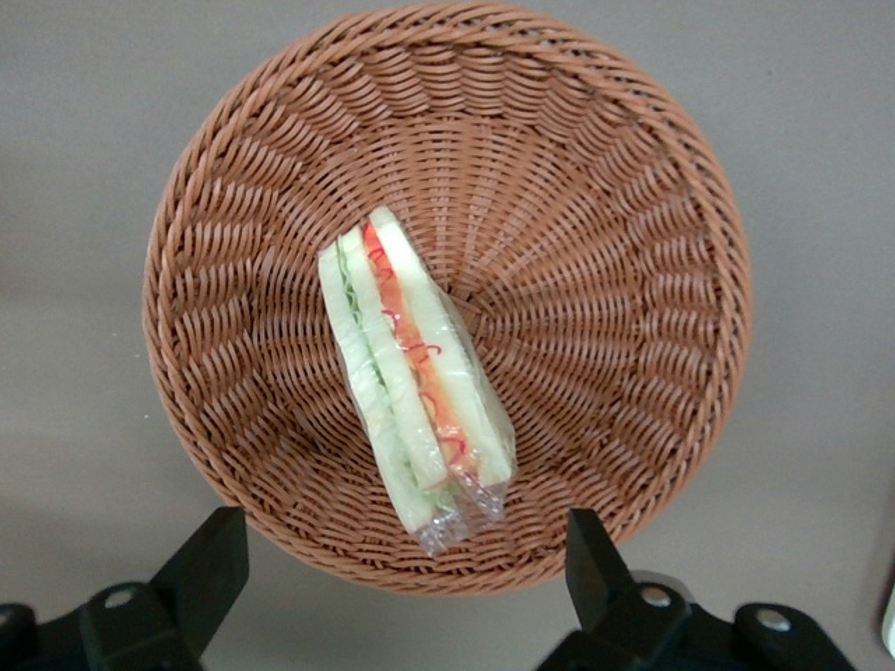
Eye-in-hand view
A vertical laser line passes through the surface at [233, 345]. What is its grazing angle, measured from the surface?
30°
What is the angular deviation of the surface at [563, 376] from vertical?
88°
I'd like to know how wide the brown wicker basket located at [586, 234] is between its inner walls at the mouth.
0.27 metres
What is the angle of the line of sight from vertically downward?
14°
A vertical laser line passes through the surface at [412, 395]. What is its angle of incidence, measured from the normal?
45°
